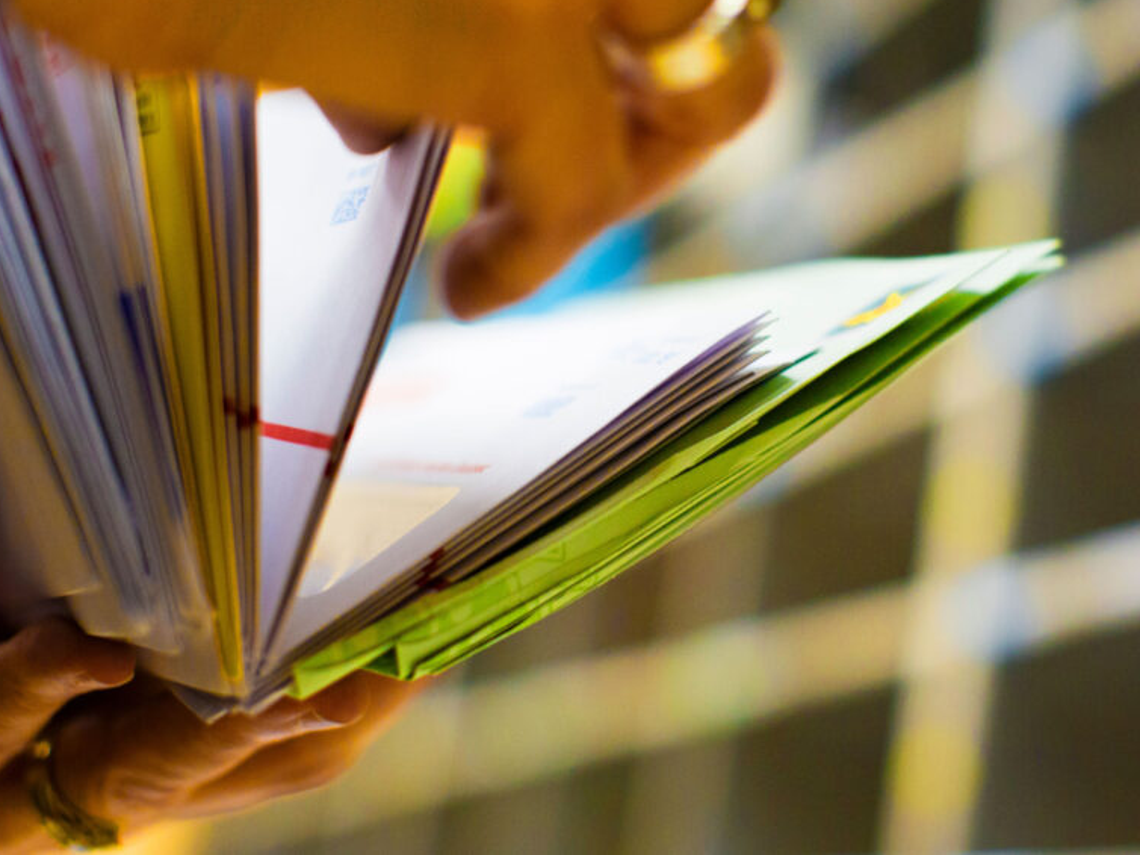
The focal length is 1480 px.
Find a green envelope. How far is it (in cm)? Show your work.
Pixel: (664, 489)
Endpoints: (292, 695), (1054, 248)
Span in the image = √((1054 − 292)² + (695 − 248)²) = 883 px
Physical span ≈ 15.5 cm
Distance from the camera = focal length × physical span ÷ span in the image = 1480 × 15.5 ÷ 883 = 26.0 cm
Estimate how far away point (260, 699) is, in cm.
27.9
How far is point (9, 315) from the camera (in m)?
0.244
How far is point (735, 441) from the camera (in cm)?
26.1
